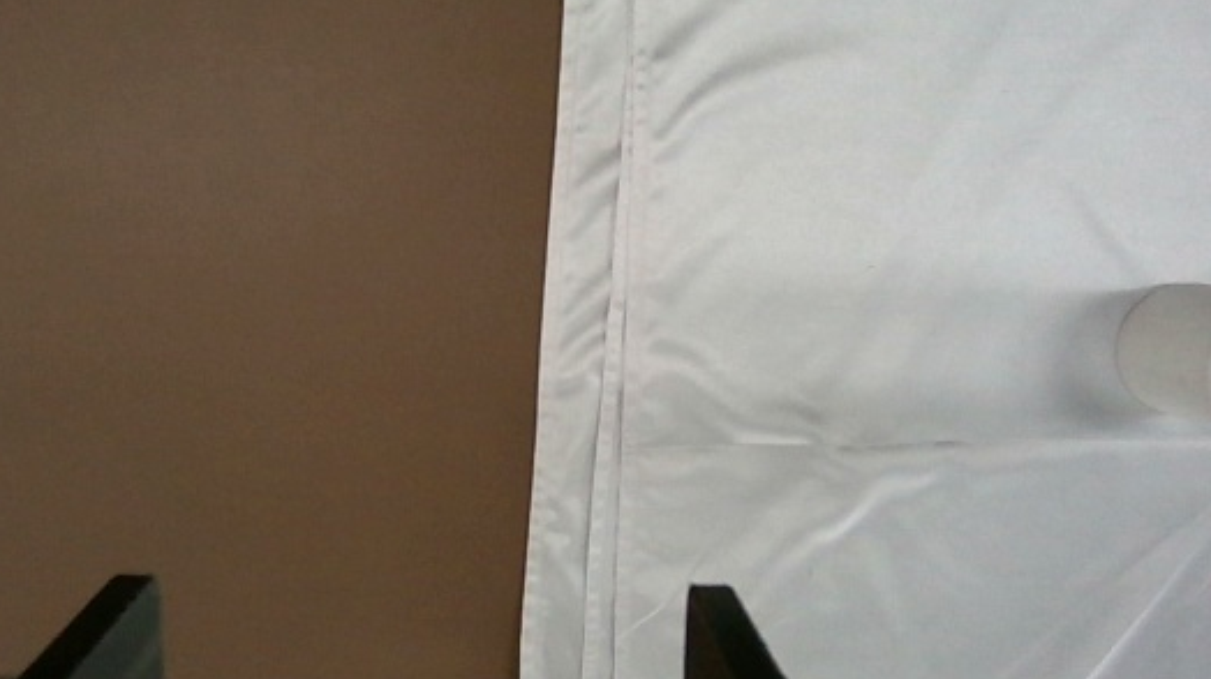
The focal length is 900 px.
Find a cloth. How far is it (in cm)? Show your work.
Pixel: (886, 132)
Edges: (541, 354), (1110, 354)
Span in the image = 1110 - 541 = 569 px
True span ~ 37.9 cm
Distance from the camera = focal length * true span / span in the image = 900 * 37.9 / 569 = 59.9 cm
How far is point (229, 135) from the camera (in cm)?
58.7
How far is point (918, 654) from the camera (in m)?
0.613
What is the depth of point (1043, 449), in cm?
59.9
